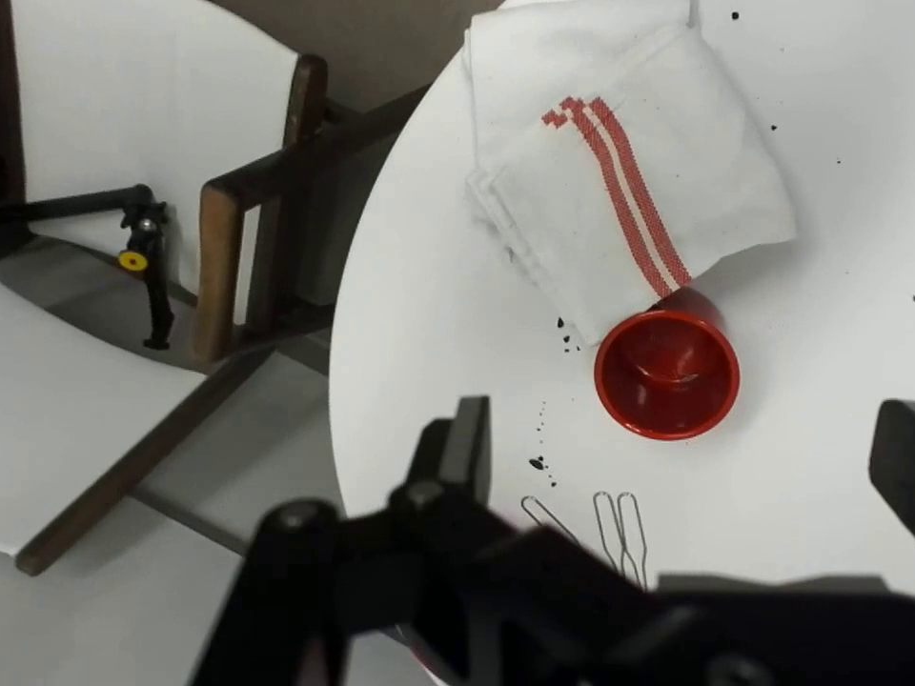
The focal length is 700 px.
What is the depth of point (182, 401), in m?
1.03
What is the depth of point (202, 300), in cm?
82.1
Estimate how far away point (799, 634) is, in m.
0.09
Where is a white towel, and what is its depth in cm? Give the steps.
Pixel: (625, 184)
Edge pixels: (483, 208), (726, 77)
Apparent size = √((726 - 483)² + (208 - 77)²) = 276 px
Real size ≈ 17.5 cm
Depth = focal length · real size / apparent size = 700 · 17.5 / 276 = 44.4 cm
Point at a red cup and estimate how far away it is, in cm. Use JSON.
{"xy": [667, 377], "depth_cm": 53.4}
